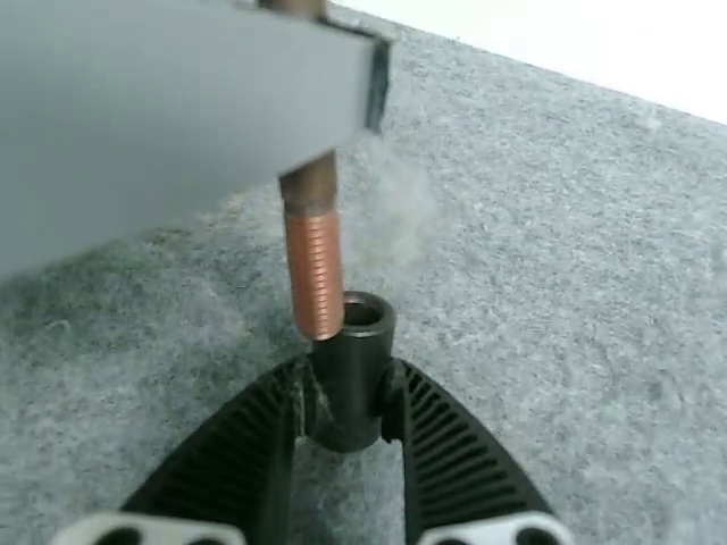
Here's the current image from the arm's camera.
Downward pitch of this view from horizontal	47 deg
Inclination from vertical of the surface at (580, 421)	90 deg
